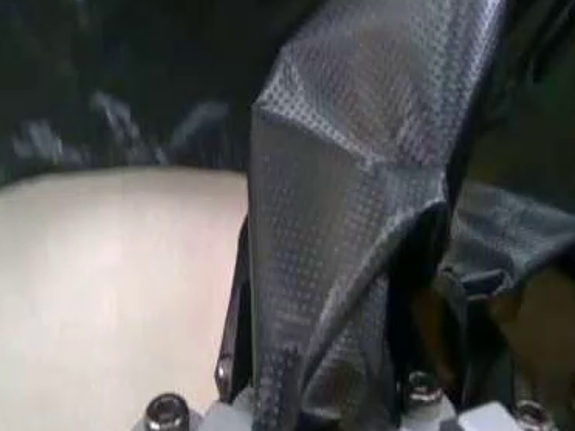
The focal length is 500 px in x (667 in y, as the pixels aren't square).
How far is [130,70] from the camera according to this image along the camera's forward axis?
317 millimetres

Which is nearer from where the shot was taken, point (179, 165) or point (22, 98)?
point (22, 98)

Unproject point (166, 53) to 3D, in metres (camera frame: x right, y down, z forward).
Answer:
(-0.077, -0.077, 0.324)

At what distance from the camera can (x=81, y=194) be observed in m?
0.338

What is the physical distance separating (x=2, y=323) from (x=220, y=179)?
0.172 meters

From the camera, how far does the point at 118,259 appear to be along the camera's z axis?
36.2 cm

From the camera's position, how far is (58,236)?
1.111ft

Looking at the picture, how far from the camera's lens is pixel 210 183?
374 millimetres

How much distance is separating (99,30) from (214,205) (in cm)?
12.5

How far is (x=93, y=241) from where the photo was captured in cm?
35.0

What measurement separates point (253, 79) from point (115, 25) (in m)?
0.092

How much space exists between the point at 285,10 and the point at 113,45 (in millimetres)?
111

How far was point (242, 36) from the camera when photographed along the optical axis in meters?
0.334

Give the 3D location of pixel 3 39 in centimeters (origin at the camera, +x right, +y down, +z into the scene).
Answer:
(-14.7, -6.8, 26.0)

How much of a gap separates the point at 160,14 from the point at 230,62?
0.050 meters

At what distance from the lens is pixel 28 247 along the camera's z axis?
0.333m

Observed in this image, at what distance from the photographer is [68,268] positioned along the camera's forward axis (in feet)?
1.144

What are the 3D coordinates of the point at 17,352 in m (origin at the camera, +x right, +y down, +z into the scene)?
(-0.194, 0.074, 0.349)

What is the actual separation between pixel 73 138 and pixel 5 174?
0.043 metres
